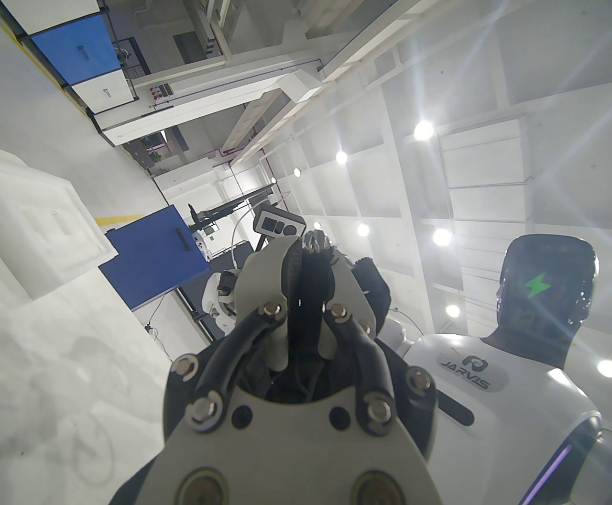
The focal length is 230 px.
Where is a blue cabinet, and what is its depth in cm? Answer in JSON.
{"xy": [148, 257], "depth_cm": 120.2}
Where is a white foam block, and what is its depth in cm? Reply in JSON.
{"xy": [44, 228], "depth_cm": 33.6}
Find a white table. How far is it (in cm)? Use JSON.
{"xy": [71, 381], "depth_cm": 27.3}
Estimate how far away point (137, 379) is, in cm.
42.3
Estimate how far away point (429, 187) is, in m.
3.405
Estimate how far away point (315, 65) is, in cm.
385.2
